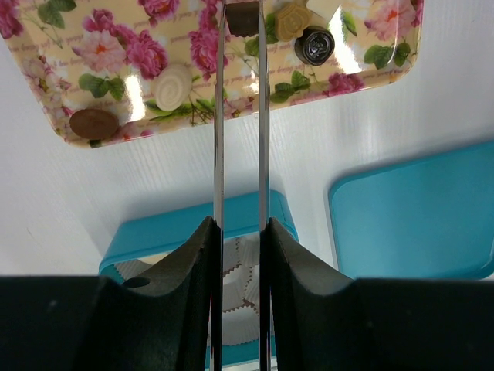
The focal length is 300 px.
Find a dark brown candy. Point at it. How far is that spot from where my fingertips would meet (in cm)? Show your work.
Where the fingertips would meet: pixel (240, 224), depth ≈ 14.9 cm
Dark brown candy: pixel (93, 124), depth ≈ 24.0 cm
Ahead = object depth - fingertip depth = 24.0 - 14.9 = 9.1 cm
Right of the fingertips ≈ -11.9 cm
Down from the fingertips ≈ -6.8 cm
Total distance = √(ahead² + right² + down²) = √(9.1² + (-11.9)² + (-6.8)²) = 16.5 cm
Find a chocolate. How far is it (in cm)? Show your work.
Pixel: (314, 46)
Opposite edges: (303, 35), (328, 57)
Size in the image = √((328 - 303)² + (57 - 35)²) = 33 px
Actual size ≈ 2.5 cm
Distance from the camera = focal length · actual size / size in the image = 300 · 2.5 / 33 = 22.7 cm
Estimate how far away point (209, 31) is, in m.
0.226
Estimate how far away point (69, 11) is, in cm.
21.6
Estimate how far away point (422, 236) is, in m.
0.342
